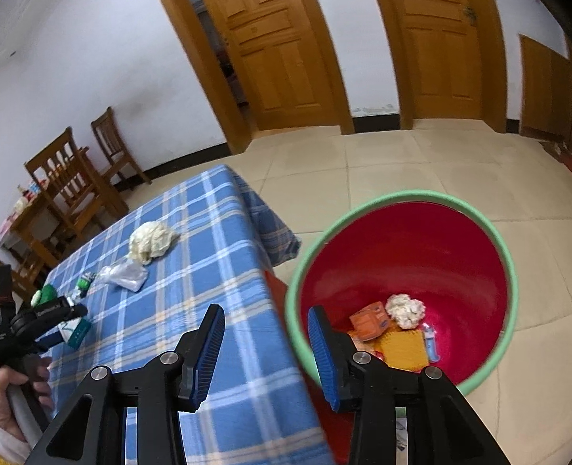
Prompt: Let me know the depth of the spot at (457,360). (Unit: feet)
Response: 0.9

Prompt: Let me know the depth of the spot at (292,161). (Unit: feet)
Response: 5.1

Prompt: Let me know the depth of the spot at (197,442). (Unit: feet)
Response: 0.4

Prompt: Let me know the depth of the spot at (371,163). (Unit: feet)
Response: 4.3

